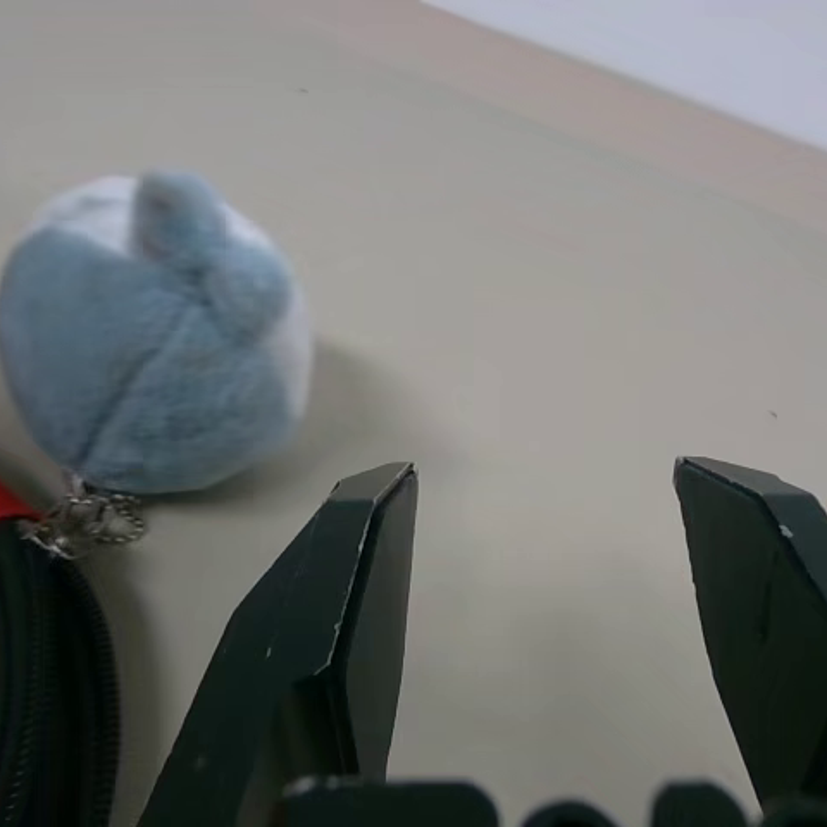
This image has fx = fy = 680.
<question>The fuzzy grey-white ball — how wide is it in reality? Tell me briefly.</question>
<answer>I'd estimate 2.6 inches.</answer>
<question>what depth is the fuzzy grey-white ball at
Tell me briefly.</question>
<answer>Depth: 5.5 inches.</answer>
